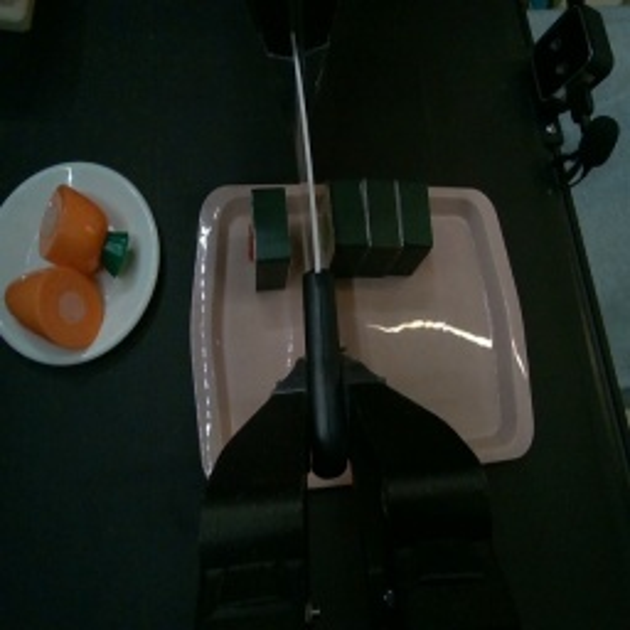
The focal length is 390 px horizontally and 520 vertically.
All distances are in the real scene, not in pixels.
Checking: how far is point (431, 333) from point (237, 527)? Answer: It's about 207 millimeters.
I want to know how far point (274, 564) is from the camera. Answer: It's about 70 millimeters away.
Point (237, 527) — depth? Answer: Roughly 70 millimeters.
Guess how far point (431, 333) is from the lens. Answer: The depth is 255 millimeters.
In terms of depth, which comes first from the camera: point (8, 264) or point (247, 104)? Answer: It's point (8, 264).
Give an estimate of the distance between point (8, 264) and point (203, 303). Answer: Best guess: 106 millimeters.
